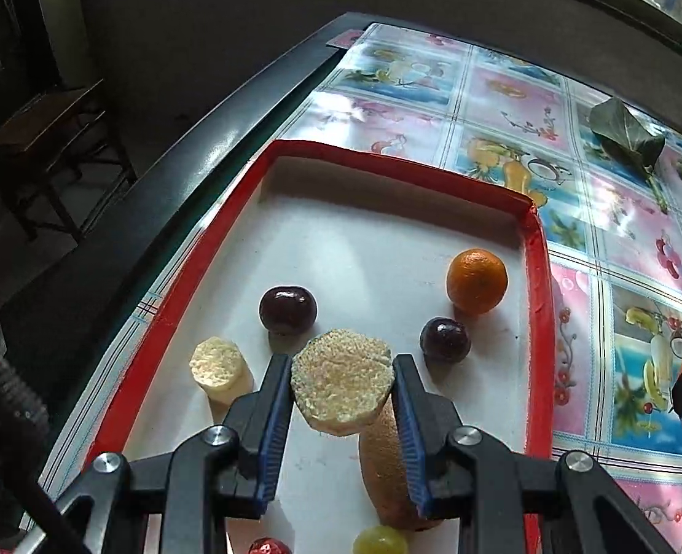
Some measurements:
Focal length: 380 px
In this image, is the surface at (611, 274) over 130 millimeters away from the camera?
Yes.

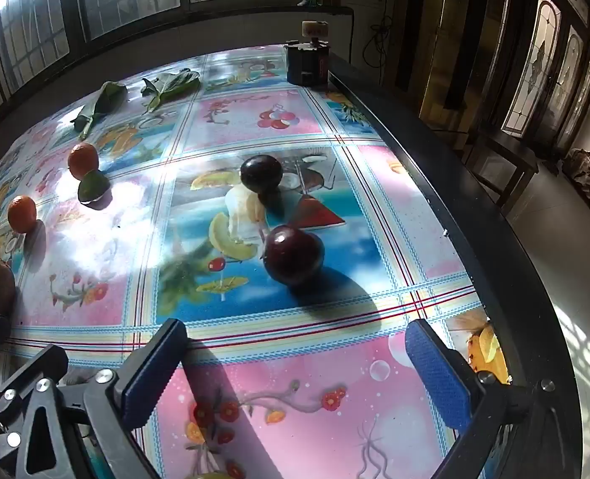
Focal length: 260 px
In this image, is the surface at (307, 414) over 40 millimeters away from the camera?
Yes.

